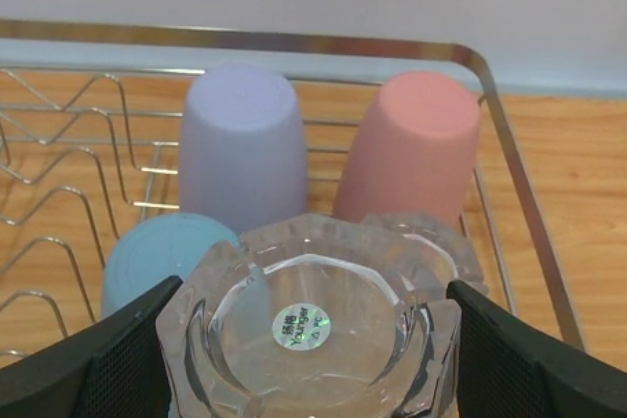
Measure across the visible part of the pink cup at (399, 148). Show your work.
Physical size ≈ 6.2 cm
Endpoints: (357, 135), (472, 171)
Apparent size = √((472 − 357)² + (171 − 135)²) = 121 px
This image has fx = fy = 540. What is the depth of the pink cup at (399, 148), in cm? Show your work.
Depth = focal length × physical size ÷ apparent size = 540 × 6.2 ÷ 121 = 27.7 cm
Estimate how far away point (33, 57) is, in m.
0.482
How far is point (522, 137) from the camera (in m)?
0.454
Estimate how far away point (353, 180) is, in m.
0.295
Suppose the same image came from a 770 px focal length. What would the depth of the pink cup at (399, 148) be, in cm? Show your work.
Depth = focal length × physical size ÷ apparent size = 770 × 6.2 ÷ 121 = 39.5 cm
